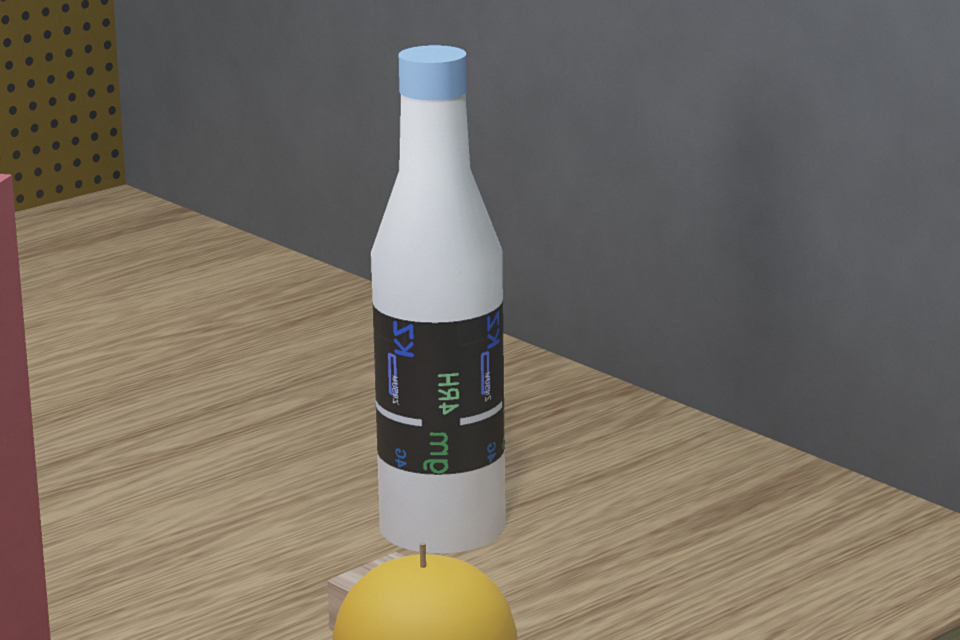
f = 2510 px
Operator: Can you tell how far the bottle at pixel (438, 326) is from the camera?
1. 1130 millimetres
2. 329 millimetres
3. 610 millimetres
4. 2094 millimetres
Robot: 1. 1130 millimetres
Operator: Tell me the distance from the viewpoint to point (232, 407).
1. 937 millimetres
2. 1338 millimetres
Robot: 2. 1338 millimetres
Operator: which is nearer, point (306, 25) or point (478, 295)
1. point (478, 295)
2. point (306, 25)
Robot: 1. point (478, 295)
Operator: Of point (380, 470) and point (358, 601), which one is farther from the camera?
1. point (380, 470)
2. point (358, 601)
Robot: 1. point (380, 470)
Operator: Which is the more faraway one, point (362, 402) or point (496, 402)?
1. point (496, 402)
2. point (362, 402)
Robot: 2. point (362, 402)
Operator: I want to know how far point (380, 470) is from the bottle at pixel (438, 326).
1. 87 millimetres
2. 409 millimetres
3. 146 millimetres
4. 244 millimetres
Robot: 1. 87 millimetres
